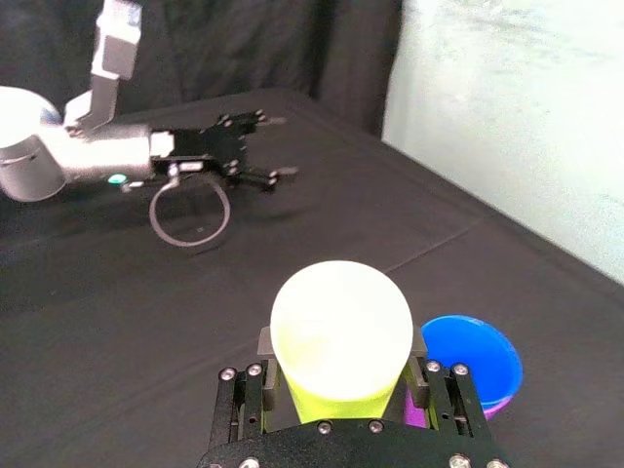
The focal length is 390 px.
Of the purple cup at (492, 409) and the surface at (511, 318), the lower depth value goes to the purple cup at (492, 409).
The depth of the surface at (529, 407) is 310 mm.
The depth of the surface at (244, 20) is 750 mm.
